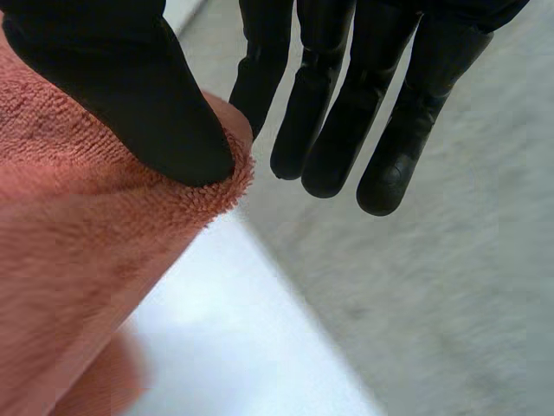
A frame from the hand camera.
In terms of distance to the camera, between pixel (507,223) and pixel (188,35) the larger belongs to pixel (188,35).
In the real scene, pixel (512,249) and pixel (276,315) are separated by 36.3 cm, point to point.
Taking depth into account, pixel (547,115) and pixel (236,326) are 53.3 cm apart.
The depth of pixel (202,317) is 42.0 cm.
